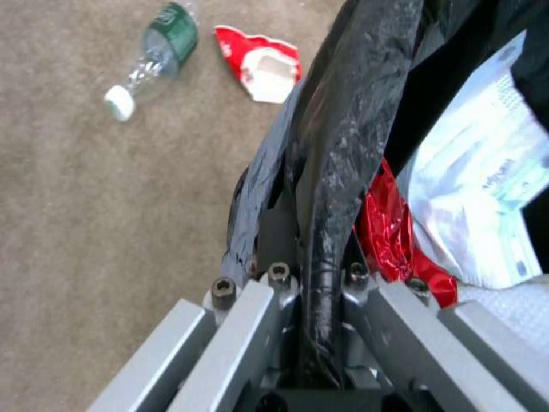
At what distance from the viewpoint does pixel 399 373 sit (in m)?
0.075

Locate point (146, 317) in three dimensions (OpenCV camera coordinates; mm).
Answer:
(-158, 104, 347)

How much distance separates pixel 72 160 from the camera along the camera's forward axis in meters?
0.347

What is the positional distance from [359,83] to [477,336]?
0.204ft

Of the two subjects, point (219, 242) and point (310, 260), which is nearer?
point (310, 260)

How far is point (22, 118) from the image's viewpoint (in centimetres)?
33.3

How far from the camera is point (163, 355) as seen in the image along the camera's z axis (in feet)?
0.218

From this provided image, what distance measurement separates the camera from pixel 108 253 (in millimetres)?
342

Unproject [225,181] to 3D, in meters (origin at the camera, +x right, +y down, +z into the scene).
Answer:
(-0.076, -0.029, 0.444)

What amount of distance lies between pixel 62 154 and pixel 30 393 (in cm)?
20.0

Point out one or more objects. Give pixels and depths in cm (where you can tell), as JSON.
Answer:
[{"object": "red-and-white wrapper", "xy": [261, 62], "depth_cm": 47.8}, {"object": "clear bottle", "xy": [152, 56]}]

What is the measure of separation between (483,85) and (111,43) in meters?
0.452

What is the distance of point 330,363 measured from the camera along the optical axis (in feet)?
0.283

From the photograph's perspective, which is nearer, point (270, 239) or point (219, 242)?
point (270, 239)

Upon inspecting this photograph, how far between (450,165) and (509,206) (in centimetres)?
4.0

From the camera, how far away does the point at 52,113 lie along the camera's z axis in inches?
13.72

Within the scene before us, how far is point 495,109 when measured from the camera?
0.590ft

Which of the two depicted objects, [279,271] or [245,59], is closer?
[279,271]
